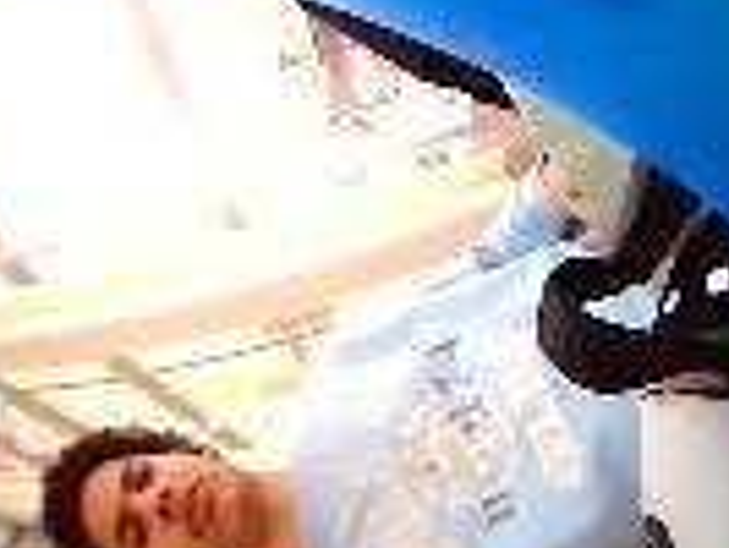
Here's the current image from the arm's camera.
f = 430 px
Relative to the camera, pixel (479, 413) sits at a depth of 16.8 in.
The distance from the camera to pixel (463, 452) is 16.8 in.
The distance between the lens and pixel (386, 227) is 54.8 in.
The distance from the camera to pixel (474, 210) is 53.8 in.
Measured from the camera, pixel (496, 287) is 17.8 in away.
